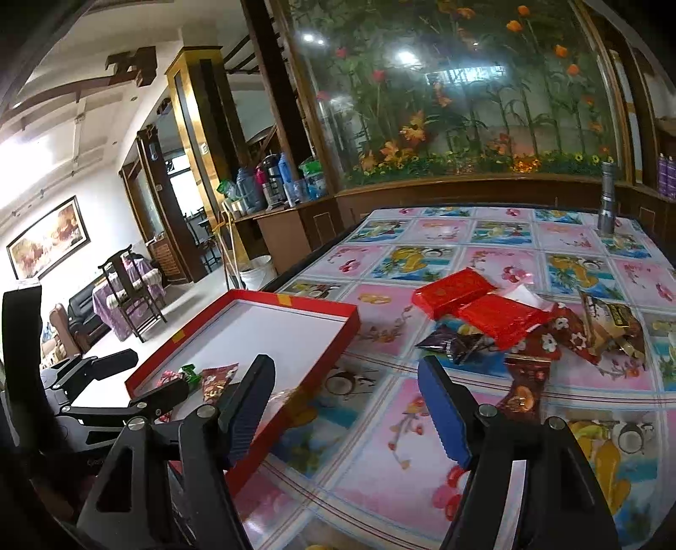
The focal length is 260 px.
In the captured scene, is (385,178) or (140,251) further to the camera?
(140,251)

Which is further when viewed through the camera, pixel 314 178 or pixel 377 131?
pixel 314 178

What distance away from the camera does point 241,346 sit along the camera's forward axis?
1.074ft

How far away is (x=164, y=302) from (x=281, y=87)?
308.5 centimetres

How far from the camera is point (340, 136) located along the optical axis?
1.367 meters

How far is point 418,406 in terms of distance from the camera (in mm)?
199

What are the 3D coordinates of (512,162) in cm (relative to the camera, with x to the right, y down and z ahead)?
(84.0, -64.6, 98.5)

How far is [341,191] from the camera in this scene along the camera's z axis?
60.20 inches

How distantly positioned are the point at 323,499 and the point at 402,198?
1.395 metres

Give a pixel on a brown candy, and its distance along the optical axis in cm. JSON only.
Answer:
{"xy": [524, 389], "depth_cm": 15.3}

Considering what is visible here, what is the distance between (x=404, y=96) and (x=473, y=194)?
0.637 m

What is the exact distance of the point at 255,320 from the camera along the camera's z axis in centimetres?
37.6

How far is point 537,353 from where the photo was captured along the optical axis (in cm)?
17.8

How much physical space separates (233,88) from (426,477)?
4.818 meters

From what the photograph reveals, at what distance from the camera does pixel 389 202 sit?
1379 millimetres

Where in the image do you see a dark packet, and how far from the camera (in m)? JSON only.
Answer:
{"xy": [454, 341], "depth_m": 0.226}

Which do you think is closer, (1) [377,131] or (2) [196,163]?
(1) [377,131]

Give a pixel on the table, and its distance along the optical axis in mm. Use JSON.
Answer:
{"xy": [423, 254], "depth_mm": 445}

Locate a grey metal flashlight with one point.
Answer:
(607, 199)

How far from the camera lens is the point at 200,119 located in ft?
5.089

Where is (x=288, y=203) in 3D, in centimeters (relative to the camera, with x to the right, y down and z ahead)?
(-36.4, -56.5, 159.0)
